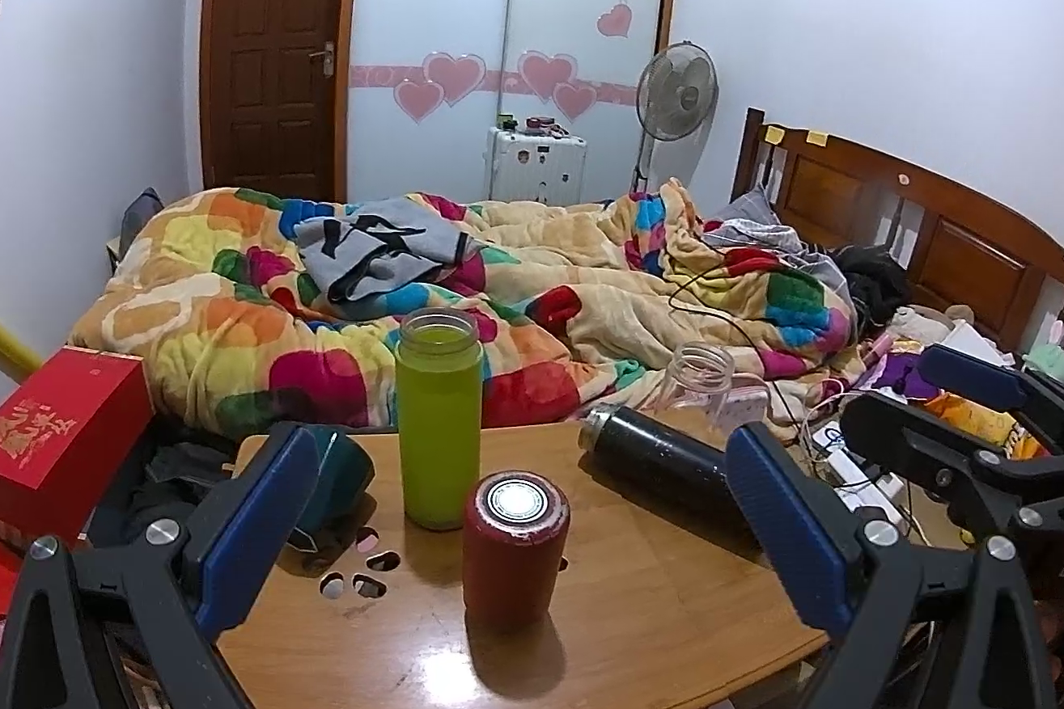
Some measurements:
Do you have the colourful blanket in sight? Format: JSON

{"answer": true}

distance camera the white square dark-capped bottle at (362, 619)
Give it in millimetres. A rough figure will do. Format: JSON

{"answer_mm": null}

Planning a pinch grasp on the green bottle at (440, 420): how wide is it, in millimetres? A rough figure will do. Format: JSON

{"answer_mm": 60}

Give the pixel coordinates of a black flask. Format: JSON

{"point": [663, 470]}

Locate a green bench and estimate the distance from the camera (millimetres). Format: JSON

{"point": null, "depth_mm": null}

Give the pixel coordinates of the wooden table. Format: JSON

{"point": [443, 677]}

